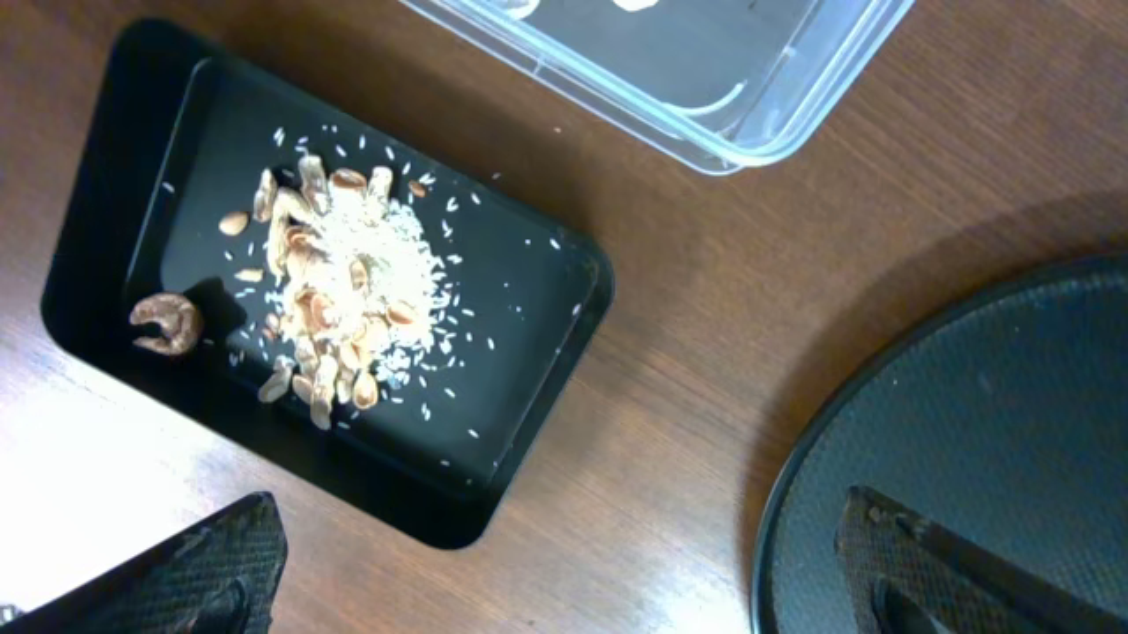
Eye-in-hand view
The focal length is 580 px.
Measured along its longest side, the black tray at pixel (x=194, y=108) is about 27.0 cm.
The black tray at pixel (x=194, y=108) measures 18.5 cm across.
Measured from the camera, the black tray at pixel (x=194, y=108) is 30.8 cm away.
